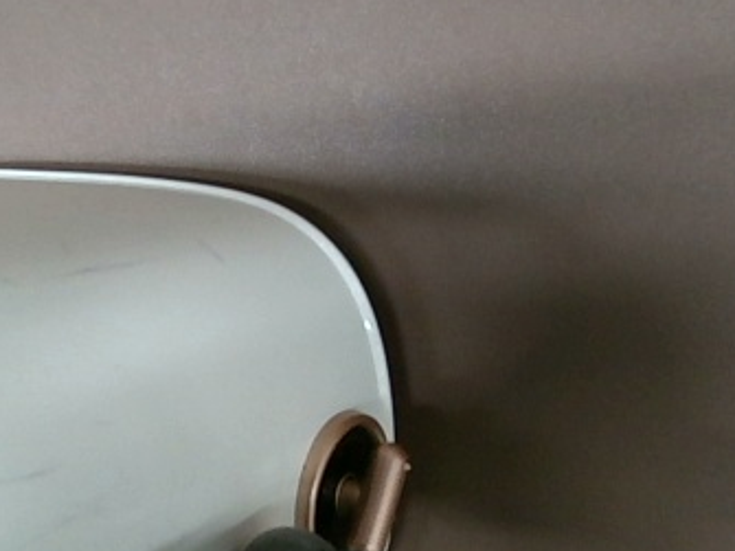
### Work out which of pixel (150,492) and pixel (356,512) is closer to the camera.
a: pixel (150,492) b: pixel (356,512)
a

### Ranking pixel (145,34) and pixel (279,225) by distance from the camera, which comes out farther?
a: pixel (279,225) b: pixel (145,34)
b

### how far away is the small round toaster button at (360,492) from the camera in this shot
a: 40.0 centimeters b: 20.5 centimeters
b

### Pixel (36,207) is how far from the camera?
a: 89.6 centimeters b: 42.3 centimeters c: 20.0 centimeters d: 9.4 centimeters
c

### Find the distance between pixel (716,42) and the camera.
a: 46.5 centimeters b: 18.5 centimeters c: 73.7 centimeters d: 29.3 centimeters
b

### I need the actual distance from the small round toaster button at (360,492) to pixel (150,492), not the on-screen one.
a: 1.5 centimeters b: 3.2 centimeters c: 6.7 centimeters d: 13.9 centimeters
c

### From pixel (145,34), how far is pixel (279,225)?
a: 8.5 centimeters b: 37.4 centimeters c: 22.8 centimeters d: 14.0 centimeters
a

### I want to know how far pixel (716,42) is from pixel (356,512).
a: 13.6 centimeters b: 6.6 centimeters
a

